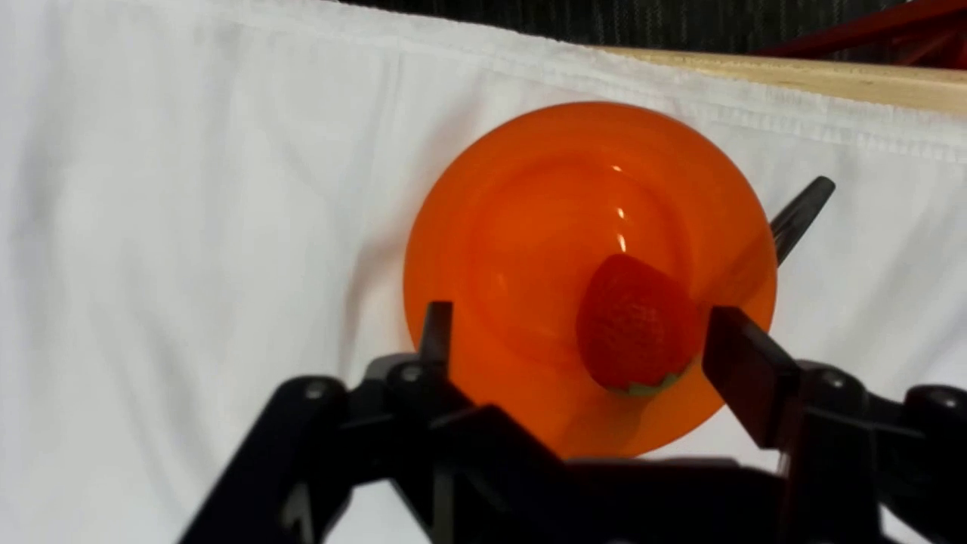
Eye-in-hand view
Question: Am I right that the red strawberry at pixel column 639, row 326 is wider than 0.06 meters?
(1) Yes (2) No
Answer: (2) No

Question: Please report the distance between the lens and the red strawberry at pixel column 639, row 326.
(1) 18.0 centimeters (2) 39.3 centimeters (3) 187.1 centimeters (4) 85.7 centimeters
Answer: (1) 18.0 centimeters

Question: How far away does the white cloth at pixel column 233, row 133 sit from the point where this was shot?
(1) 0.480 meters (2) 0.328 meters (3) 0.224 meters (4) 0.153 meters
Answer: (3) 0.224 meters

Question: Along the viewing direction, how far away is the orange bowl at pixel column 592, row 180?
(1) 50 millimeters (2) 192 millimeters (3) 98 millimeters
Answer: (2) 192 millimeters

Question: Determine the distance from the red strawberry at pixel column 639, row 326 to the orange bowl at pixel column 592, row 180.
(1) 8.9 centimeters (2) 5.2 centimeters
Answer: (2) 5.2 centimeters

